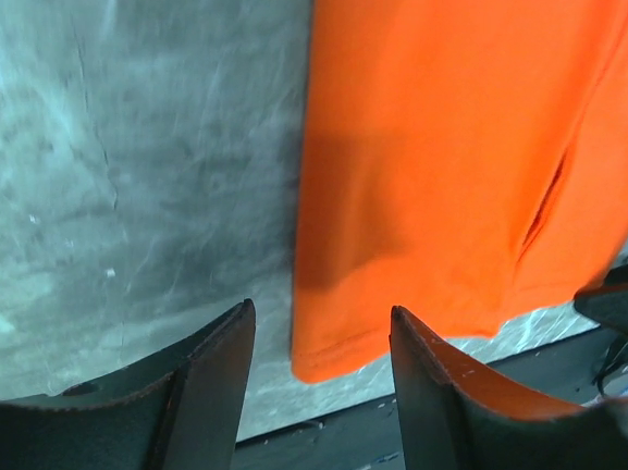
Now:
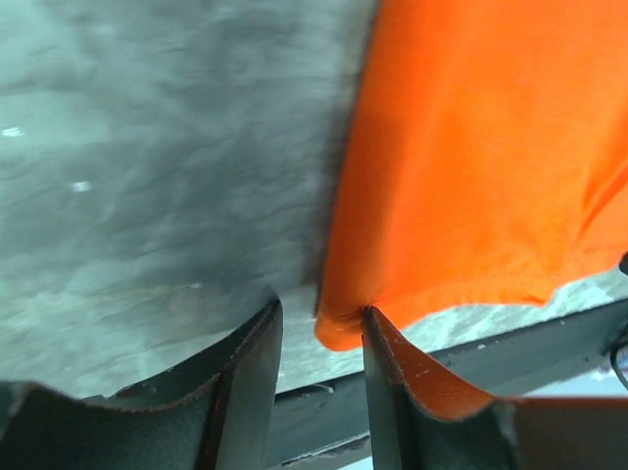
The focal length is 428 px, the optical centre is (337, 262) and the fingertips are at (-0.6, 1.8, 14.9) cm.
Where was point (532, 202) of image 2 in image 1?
[464, 248]
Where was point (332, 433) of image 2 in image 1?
[329, 469]
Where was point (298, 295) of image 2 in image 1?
[277, 341]
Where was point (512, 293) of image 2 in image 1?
[462, 327]
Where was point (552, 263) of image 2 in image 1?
[493, 300]
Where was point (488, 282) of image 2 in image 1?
[439, 318]
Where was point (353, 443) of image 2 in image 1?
out of view
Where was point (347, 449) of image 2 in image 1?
out of view
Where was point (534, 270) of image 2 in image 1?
[478, 306]
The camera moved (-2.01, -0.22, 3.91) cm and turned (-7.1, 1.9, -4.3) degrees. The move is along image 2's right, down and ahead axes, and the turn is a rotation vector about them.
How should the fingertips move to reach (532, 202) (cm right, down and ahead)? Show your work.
Match in image 1: (464, 248)
Lens distortion: small
Corrected for the turn = (464, 248) rotated by (7.1, -1.9, 4.3) degrees = (453, 204)
Shift in x = 453 - 532 = -79 px
Pixels from centre = 453 - 337 = 116 px
Depth = (focal length × move right - pixels from centre × move ahead) / shift = (428 × (-2.01) - 116 × 3.91) / (-79) = (-860.28 - 453.56) / (-79) = -1313.84 / (-79) = 16.6 cm
Right of the camera = (x - centre x) × depth / focal length = (532 - 337) × 16.6 / 428 = 7.6 cm
Down from the camera = (y - centre y) × depth / focal length = (202 - 262) × 16.6 / 428 = -2.3 cm
Offset = (right, down, depth) - fingertips = (7.6, -2.3, 16.6) - (-0.6, 1.8, 14.9) = (8.2, -4.1, 1.7) cm
Would closing now pinch that exact spot? no
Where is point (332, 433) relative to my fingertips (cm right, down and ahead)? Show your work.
Match in image 1: (329, 469)
Lens distortion: small
Corrected for the turn = (329, 469) rotated by (7.1, -1.9, 4.3) degrees = (303, 406)
Shift in x = 303 - 332 = -29 px
Pixels from centre = 303 - 337 = -34 px
Depth = (focal length × move right - pixels from centre × move ahead) / shift = (428 × (-2.01) - (-34) × 3.91) / (-29) = (-860.28 - (-132.94)) / (-29) = -727.34 / (-29) = 25.1 cm
Right of the camera = (x - centre x) × depth / focal length = (332 - 337) × 25.1 / 428 = -0.3 cm
Down from the camera = (y - centre y) × depth / focal length = (433 - 262) × 25.1 / 428 = 10.0 cm
Offset = (right, down, depth) - fingertips = (-0.3, 10.0, 25.1) - (-0.6, 1.8, 14.9) = (0.3, 8.2, 10.2) cm
Would closing now pinch that exact spot? no
